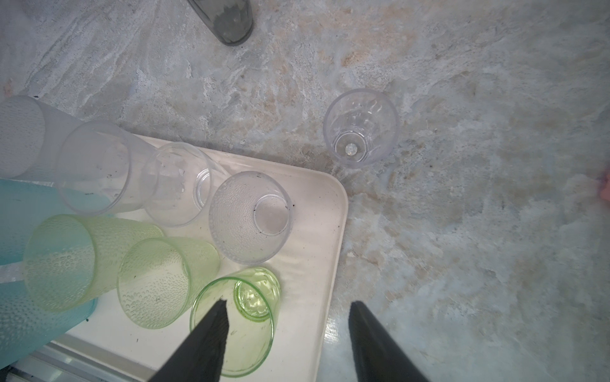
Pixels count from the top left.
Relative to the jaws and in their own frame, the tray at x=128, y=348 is 8.0 inches left, 8.0 inches down and 3.9 inches forward.
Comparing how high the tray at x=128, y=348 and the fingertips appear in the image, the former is lower.
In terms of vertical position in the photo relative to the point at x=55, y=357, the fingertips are further up.
